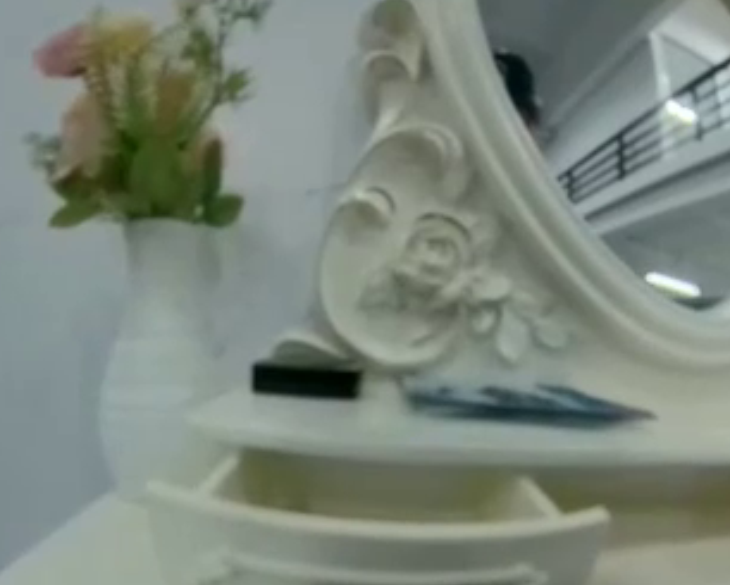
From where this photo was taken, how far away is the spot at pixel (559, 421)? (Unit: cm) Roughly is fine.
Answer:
About 17 cm.
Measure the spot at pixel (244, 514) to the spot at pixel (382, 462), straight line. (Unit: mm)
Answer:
Looks like 66 mm.
